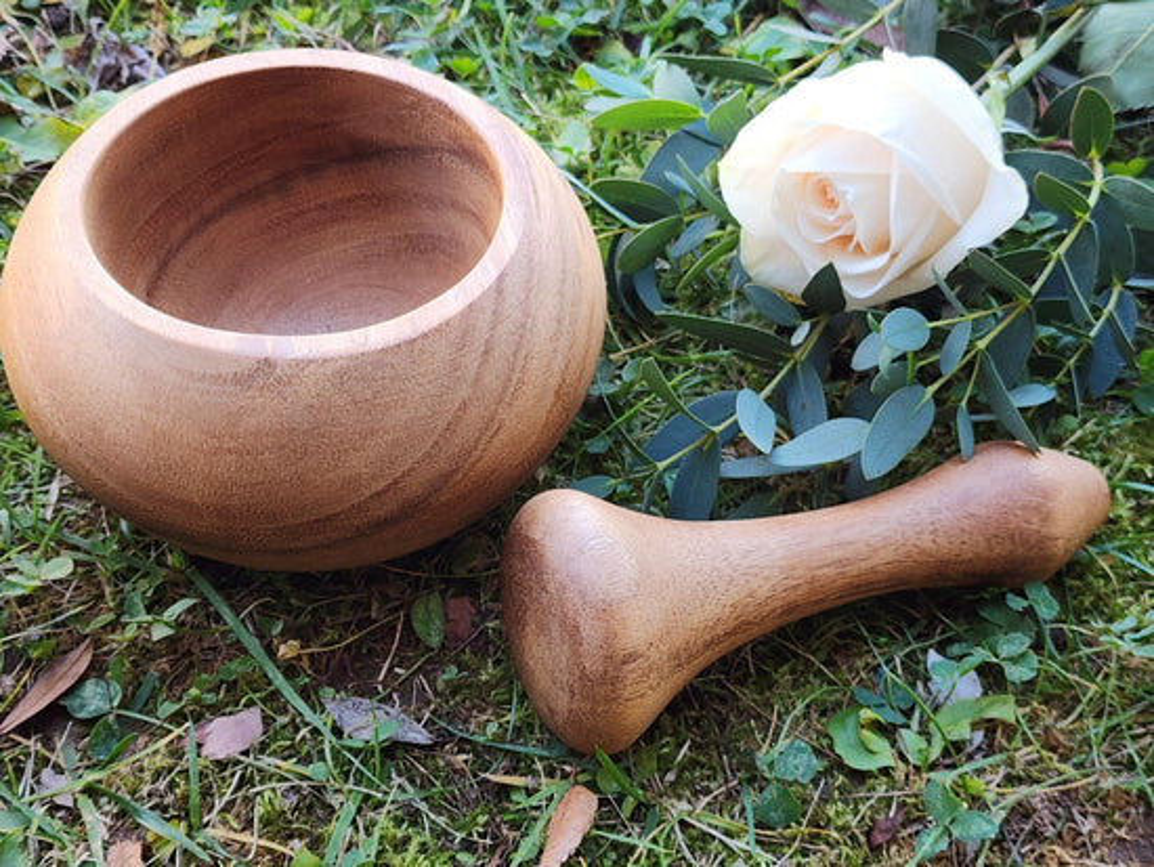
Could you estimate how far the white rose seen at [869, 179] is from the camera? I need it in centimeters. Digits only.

44.7

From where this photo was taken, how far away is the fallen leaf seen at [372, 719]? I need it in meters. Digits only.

0.458

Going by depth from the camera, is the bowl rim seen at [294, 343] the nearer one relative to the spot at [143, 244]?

yes

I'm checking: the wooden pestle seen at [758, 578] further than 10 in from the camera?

yes

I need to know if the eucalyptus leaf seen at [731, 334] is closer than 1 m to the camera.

yes

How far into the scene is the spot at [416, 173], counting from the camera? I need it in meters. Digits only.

0.506

